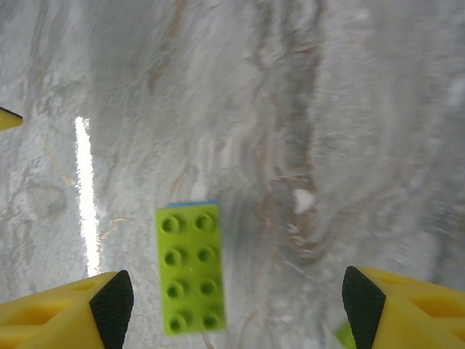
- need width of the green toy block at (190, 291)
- 3.1 cm
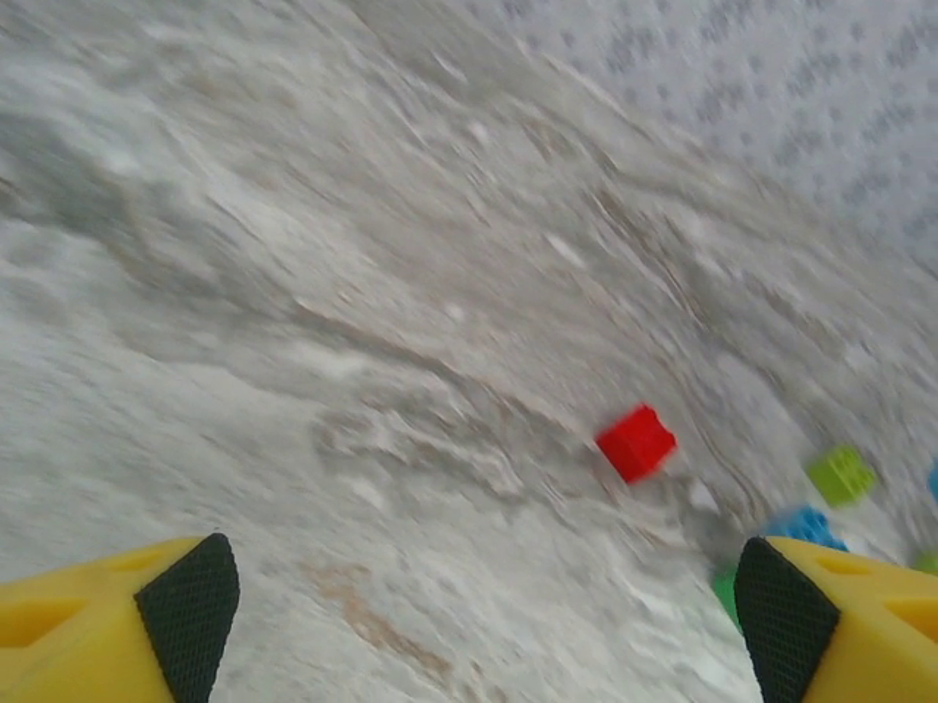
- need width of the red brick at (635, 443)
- 3.7 cm
